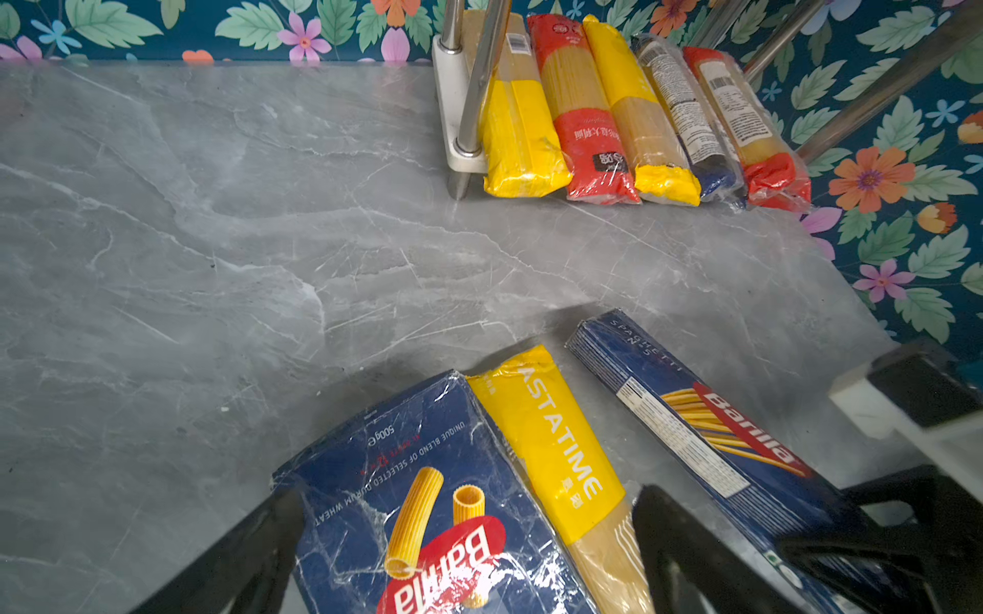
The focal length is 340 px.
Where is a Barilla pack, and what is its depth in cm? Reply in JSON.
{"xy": [769, 493], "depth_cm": 22.8}
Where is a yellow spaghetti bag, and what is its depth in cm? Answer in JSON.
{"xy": [524, 393], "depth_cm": 30.3}
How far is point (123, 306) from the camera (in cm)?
29.0
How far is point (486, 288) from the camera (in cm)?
37.4
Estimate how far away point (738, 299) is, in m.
0.454
